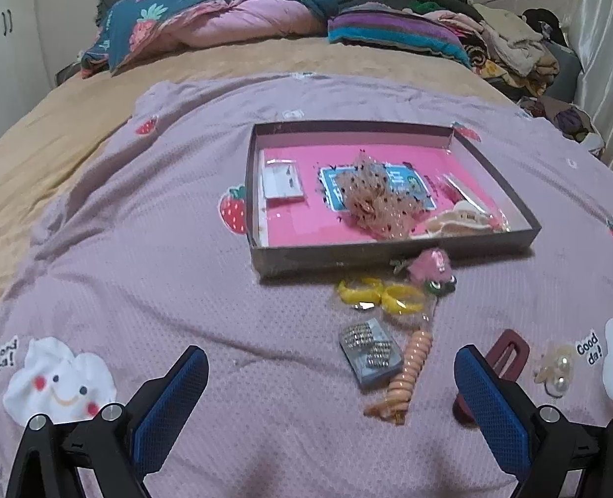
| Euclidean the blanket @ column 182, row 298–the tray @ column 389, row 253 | 17.9cm |
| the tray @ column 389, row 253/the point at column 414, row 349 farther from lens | the tray @ column 389, row 253 |
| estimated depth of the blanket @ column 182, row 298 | 24.0cm |
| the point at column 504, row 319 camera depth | 22.9cm |
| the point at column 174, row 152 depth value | 37.0cm |
